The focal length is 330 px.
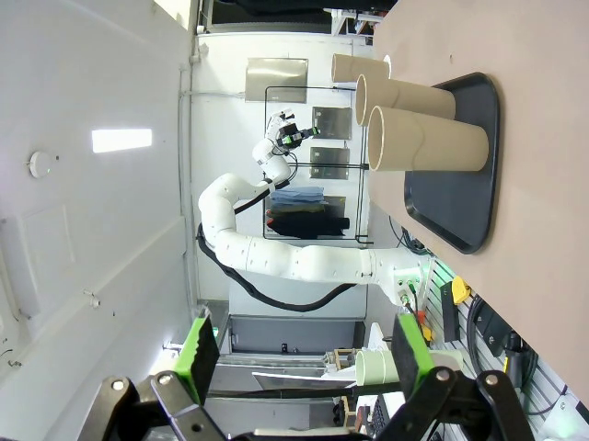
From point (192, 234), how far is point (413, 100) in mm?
4791

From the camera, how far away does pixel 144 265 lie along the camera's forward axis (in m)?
3.26

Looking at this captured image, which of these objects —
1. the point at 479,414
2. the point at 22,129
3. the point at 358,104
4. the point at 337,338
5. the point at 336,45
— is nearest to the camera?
the point at 479,414

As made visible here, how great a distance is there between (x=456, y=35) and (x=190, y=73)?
4.85 m

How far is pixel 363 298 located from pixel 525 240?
454.8 centimetres

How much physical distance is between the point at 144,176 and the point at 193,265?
2051 mm

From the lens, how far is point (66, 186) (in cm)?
192.5

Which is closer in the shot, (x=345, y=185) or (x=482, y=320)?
(x=482, y=320)

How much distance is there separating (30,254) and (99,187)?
0.97 m

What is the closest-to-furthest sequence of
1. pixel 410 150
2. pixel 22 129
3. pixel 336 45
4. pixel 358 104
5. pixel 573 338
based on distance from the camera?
pixel 573 338, pixel 410 150, pixel 358 104, pixel 22 129, pixel 336 45

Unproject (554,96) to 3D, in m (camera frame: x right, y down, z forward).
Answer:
(0.264, -0.138, 0.256)

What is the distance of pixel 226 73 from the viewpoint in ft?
14.75

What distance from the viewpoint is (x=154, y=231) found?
360.0 cm

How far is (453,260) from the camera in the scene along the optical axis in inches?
19.88

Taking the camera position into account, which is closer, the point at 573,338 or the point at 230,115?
the point at 573,338

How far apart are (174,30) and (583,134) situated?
15.333 ft

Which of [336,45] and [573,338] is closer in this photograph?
[573,338]

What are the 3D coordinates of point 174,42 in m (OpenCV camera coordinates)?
(-1.662, -2.459, 3.736)

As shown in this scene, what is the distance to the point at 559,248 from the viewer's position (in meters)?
0.27

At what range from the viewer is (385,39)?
87.2 centimetres

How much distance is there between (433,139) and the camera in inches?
15.28

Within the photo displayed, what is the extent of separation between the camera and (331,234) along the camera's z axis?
14.910 ft

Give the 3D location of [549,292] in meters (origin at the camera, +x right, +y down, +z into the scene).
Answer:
(0.259, 0.067, 0.274)
